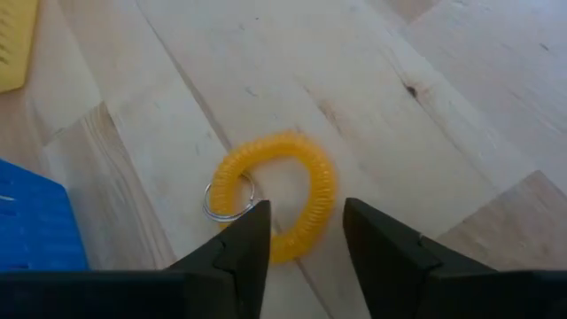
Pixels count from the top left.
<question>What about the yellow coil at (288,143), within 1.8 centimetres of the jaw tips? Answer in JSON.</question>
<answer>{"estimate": false}</answer>
